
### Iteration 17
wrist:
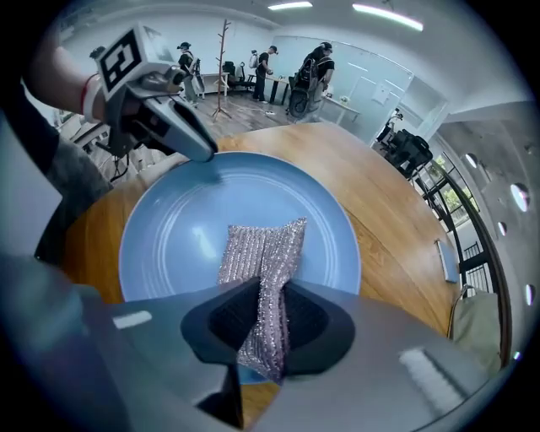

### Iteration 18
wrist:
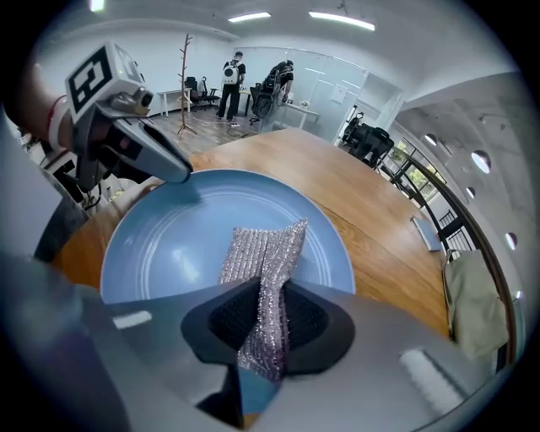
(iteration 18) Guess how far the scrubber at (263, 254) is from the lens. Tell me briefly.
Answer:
I'd estimate 4.8 in.
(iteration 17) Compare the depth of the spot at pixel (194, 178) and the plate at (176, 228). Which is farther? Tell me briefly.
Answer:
The spot at pixel (194, 178) is further.
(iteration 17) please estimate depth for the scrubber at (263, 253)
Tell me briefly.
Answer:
About 4.7 in.
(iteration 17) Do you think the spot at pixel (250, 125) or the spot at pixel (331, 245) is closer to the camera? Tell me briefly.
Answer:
The spot at pixel (331, 245), by the look of it.
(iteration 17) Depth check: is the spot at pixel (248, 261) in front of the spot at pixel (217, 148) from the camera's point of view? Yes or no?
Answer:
yes
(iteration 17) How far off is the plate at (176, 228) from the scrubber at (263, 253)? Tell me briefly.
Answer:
They're about 4.2 in apart.
